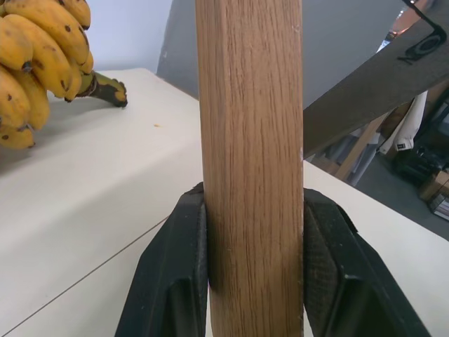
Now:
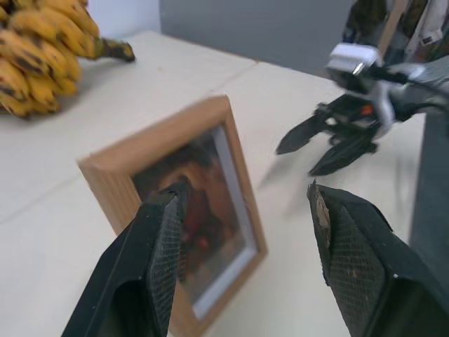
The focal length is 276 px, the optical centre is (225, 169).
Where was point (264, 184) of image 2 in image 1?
out of view
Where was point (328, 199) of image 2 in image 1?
on the gripper
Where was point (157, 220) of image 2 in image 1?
on the gripper
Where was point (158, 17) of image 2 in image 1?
[159, 57]
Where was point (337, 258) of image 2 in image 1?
on the gripper
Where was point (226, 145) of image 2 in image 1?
out of view
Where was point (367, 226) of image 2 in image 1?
on the gripper
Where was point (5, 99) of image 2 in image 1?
out of view
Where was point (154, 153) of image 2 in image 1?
out of view
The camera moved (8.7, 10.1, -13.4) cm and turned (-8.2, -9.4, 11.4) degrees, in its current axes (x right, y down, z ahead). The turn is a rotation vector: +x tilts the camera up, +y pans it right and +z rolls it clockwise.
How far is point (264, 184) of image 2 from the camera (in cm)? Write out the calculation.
Same point in image 1: out of view, so can't triangulate
Depth: about 35.5 cm
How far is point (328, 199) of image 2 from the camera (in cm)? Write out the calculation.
Same point in image 1: it moves with the camera, so can't triangulate
Depth: about 8.5 cm
